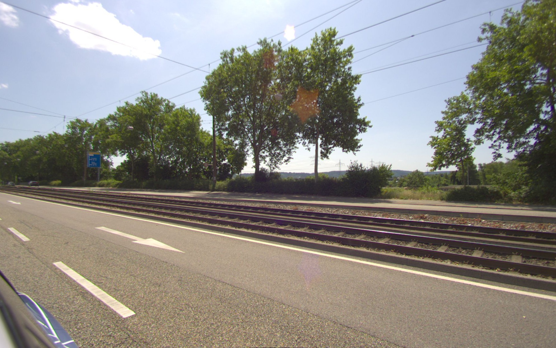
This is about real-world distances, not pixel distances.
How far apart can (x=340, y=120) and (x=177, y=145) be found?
99.2ft

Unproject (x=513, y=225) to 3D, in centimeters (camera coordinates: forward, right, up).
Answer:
(933, 774, -163)

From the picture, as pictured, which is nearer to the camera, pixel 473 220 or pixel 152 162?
pixel 473 220

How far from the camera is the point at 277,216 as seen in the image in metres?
11.5

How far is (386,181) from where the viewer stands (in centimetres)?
2599

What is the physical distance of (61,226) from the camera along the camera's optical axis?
920 cm

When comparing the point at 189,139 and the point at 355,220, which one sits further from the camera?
the point at 189,139

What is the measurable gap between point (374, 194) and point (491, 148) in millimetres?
9227

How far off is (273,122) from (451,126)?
17648mm

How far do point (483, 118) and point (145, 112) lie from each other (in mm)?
46371

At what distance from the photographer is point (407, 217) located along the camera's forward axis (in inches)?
447

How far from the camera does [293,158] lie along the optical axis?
34.8 m

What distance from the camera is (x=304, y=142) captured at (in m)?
33.9

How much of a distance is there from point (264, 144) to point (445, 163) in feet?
69.7

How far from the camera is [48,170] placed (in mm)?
79912

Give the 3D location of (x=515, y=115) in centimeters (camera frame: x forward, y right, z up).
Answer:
(1747, 1459, 337)

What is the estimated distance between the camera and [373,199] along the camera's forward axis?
24883 millimetres

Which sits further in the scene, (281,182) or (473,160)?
(281,182)

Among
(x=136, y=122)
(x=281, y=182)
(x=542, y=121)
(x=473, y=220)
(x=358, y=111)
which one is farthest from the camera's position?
(x=136, y=122)

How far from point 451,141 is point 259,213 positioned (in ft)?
53.9

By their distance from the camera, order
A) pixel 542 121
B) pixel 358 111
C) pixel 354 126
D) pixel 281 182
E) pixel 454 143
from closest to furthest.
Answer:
pixel 542 121 < pixel 454 143 < pixel 358 111 < pixel 354 126 < pixel 281 182

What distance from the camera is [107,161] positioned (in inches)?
3042

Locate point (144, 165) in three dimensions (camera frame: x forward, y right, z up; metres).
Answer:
(56.74, -25.44, 1.41)
